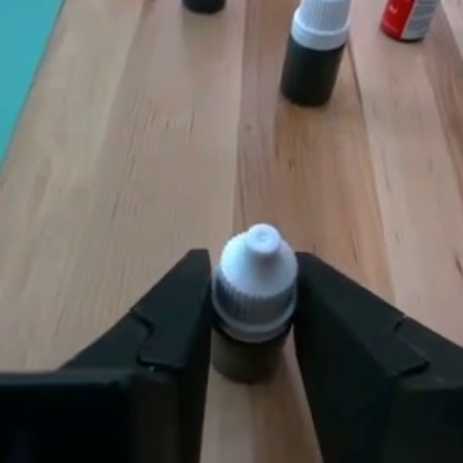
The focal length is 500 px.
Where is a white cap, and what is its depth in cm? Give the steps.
Location: (320, 28)
Edges: (299, 1), (348, 5)
Apparent size = √((348 − 299)² + (5 − 1)²) = 49 px
Real size ≈ 1.5 cm
Distance from the camera = focal length × real size ÷ apparent size = 500 × 1.5 ÷ 49 = 15.3 cm
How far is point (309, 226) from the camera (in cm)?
14.8
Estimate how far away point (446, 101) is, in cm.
18.4
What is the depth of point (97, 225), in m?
0.145
